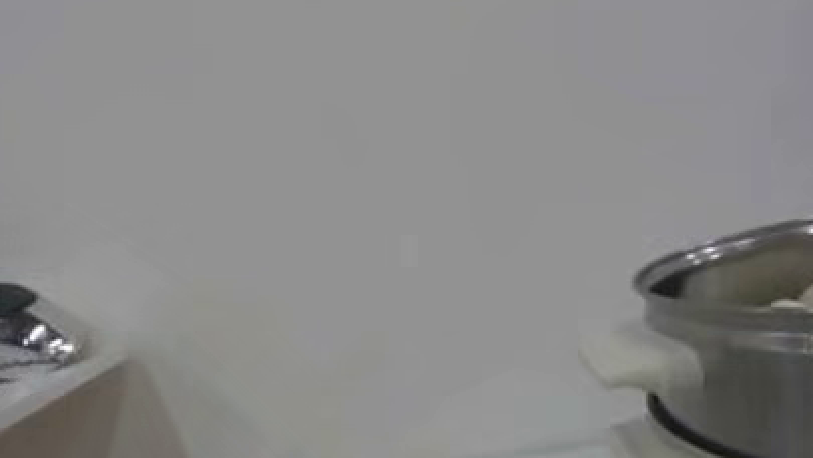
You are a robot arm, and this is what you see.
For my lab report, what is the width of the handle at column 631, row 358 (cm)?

Just about 6.0 cm.

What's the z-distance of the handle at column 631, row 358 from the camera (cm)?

About 32.5 cm.

